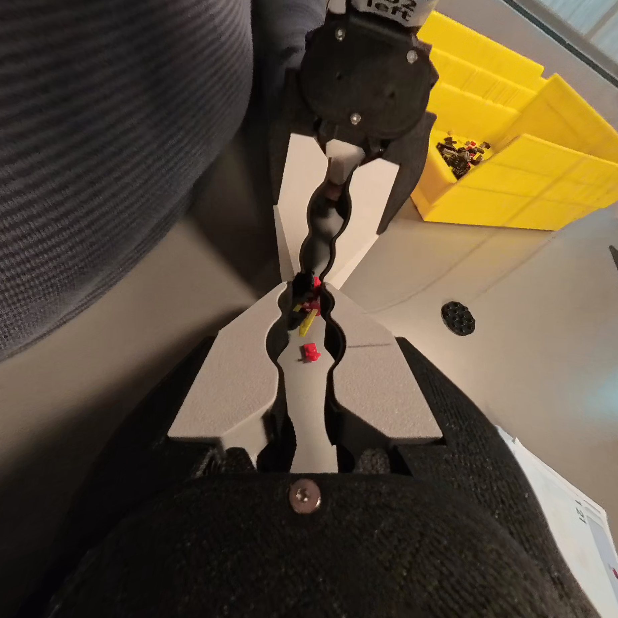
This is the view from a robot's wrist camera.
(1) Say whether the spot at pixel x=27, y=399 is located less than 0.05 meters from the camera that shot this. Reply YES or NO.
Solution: NO
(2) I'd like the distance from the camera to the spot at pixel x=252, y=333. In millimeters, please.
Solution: 98 millimeters
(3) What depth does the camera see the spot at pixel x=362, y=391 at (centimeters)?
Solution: 7.6 centimeters
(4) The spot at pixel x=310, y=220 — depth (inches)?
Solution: 9.0 inches
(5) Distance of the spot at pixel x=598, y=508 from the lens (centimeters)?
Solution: 19.7 centimeters
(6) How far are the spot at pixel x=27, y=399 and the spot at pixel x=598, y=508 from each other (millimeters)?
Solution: 359 millimeters
